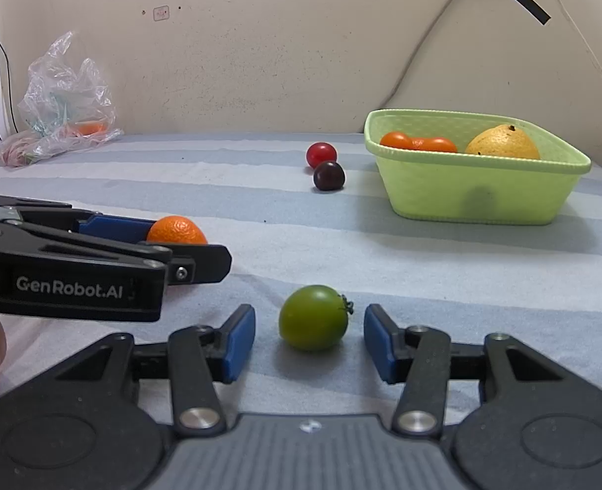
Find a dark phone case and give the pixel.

The camera can't see the dark phone case from here.

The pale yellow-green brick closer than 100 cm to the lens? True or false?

I can't answer that: there isn't a pale yellow-green brick in the photo.

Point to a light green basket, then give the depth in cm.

[475, 197], 22.1 cm

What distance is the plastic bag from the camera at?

55.3 cm or so.

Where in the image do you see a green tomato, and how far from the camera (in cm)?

[313, 324], 14.6 cm

